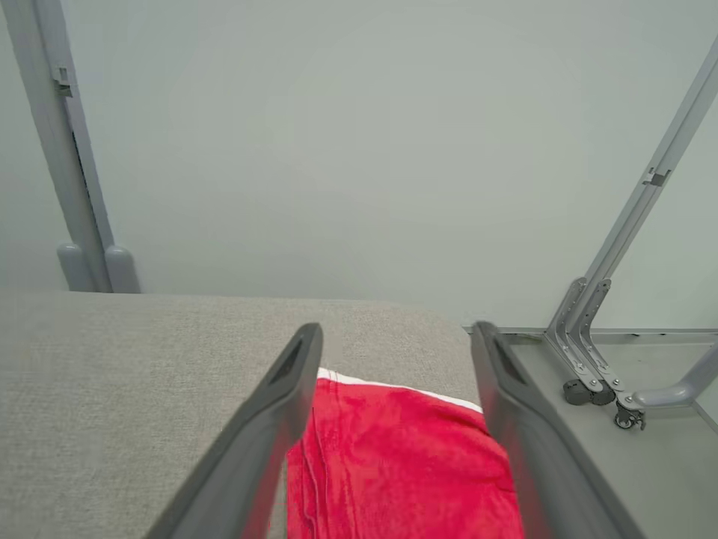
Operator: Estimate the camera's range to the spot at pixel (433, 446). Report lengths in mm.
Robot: 216 mm.
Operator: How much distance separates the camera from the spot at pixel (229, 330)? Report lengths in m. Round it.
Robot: 0.34 m.
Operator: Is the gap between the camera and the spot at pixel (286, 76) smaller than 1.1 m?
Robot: Yep.
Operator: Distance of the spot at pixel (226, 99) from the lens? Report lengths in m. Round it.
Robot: 0.57 m.
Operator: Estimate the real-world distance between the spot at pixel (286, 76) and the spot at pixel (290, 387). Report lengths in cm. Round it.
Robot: 58 cm.
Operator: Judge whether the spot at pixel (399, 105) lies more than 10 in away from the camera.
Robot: Yep.
